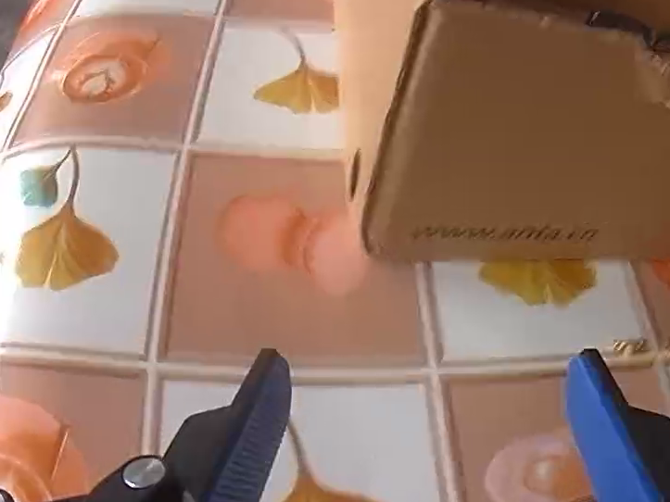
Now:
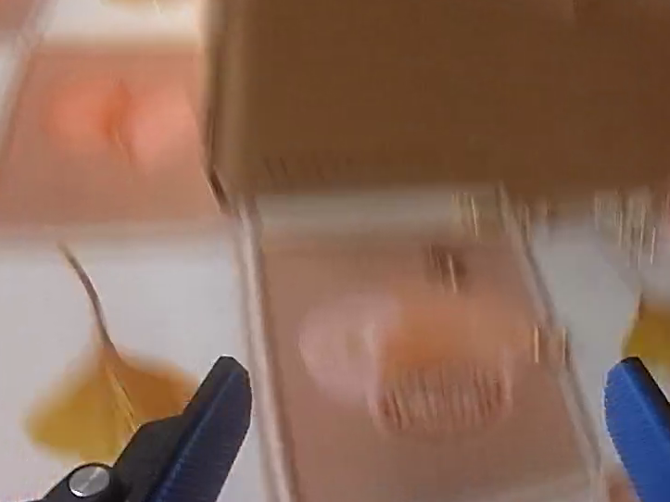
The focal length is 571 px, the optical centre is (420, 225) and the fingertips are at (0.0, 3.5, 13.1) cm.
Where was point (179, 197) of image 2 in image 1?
[365, 330]
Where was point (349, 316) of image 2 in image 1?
[527, 454]
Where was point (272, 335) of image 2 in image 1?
[461, 471]
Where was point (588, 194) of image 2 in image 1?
out of view
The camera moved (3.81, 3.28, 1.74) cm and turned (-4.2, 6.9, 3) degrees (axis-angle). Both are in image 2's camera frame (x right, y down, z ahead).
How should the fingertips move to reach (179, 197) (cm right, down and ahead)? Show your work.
In image 1: (365, 330)
Lens distortion: too large to triangulate
Estimated depth ≈ 17.5 cm
Right of the camera ≈ -7.9 cm
Down from the camera ≈ -0.9 cm
Offset = (right, down, depth) - fingertips = (-7.9, -0.9, 17.5) - (0.0, 3.5, 13.1) = (-7.9, -4.4, 4.4) cm
Would closing now pinch that exact spot? no
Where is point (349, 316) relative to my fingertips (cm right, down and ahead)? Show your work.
In image 1: (527, 454)
Lens distortion: large, but it has little effect on this depth
With the camera's turn undone = (527, 454) rotated by (4.2, -6.9, -3) degrees = (465, 400)
Parallax in x = 465 - 349 = 116 px
Pixels from centre = 465 - 420 = 45 px
Depth = (focal length · move right - pixels from centre · move ahead) / parallax = (571 · 3.81 - 45 · 1.74) / 116 = (2175.51 - 78.3) / 116 = 2097.21 / 116 = 18.1 cm
Right of the camera = (x - centre x) · depth / focal length = (349 - 420) · 18.1 / 571 = -2.3 cm
Down from the camera = (y - centre y) · depth / focal length = (316 - 225) · 18.1 / 571 = 2.9 cm
Offset = (right, down, depth) - fingertips = (-2.3, 2.9, 18.1) - (0.0, 3.5, 13.1) = (-2.3, -0.6, 5.0) cm
Would closing now pinch that exact spot? no
